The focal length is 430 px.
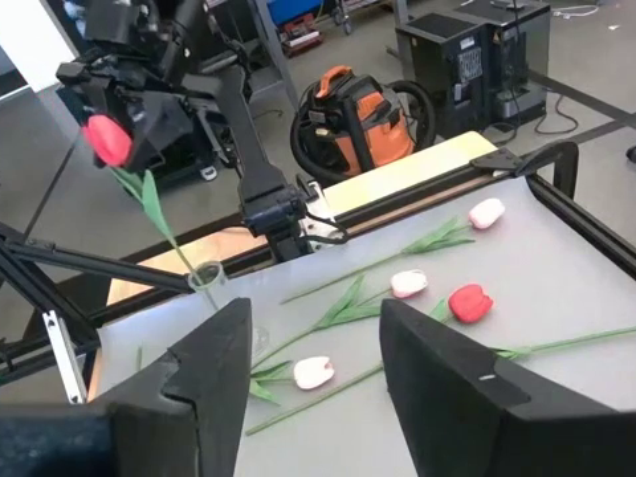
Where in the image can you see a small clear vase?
[206,277]

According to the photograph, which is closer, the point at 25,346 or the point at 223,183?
the point at 25,346

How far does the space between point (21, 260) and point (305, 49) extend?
12.422 ft

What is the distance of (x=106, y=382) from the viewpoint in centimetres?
60.7

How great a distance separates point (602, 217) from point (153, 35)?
68.89 inches

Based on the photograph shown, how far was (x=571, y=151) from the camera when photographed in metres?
0.657

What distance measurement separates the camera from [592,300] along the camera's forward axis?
50.2 cm

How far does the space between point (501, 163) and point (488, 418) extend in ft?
2.244

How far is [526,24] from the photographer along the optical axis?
1934 mm

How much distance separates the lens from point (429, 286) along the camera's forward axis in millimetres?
576

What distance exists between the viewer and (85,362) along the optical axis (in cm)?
64.6

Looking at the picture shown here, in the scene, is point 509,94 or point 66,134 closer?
point 509,94

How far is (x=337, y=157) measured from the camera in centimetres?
187.9

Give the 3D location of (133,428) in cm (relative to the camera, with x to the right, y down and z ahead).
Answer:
(-1.6, 1.7, 3.7)

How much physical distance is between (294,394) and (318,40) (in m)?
3.906

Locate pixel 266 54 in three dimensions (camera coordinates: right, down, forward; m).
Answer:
(-0.358, -1.273, 2.957)

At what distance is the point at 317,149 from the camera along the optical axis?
6.221 feet

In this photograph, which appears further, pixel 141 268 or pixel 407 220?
pixel 407 220
